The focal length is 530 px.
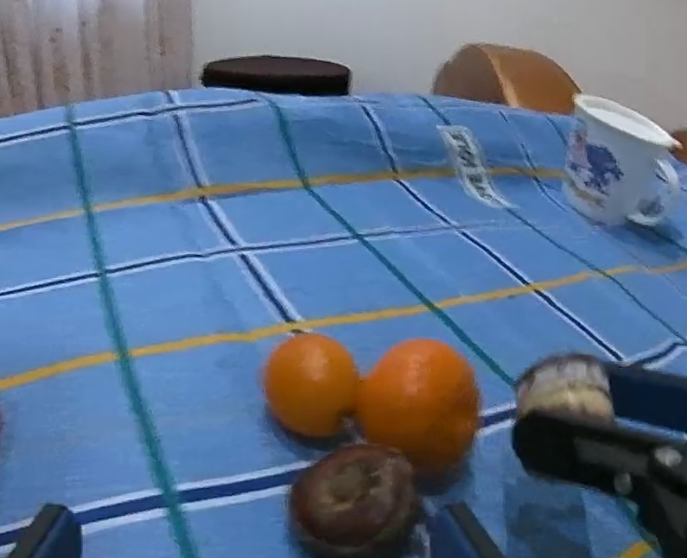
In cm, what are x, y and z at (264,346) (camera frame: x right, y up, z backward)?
(-3.4, -3.0, -22.8)

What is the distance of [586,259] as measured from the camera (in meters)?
0.361

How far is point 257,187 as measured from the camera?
37.3 centimetres

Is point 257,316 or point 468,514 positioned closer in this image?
point 468,514

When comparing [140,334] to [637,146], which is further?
[637,146]

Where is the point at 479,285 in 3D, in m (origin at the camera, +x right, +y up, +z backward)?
(0.079, -0.002, -0.302)

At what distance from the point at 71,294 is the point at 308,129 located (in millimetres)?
228

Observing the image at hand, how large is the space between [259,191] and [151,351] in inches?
7.25

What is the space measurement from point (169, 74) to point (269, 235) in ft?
7.086

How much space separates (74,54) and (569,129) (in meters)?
1.533

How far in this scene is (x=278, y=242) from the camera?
315 millimetres

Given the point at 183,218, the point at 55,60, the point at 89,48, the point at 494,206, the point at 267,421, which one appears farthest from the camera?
the point at 89,48

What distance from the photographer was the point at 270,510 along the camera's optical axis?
0.157 m

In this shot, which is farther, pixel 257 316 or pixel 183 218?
pixel 183 218

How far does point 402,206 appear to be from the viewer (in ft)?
1.251

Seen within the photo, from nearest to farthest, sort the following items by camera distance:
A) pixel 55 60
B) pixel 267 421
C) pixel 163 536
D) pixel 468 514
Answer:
pixel 468 514 → pixel 163 536 → pixel 267 421 → pixel 55 60

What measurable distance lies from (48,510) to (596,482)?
0.428 ft

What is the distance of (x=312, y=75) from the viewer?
1.958 meters

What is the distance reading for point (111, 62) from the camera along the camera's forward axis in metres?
1.736

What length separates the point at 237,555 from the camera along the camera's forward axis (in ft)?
0.461

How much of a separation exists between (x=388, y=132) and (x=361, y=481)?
1.098ft

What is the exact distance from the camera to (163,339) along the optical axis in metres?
0.224

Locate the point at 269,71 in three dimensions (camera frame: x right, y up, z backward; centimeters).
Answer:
(-26.2, 82.8, -196.6)
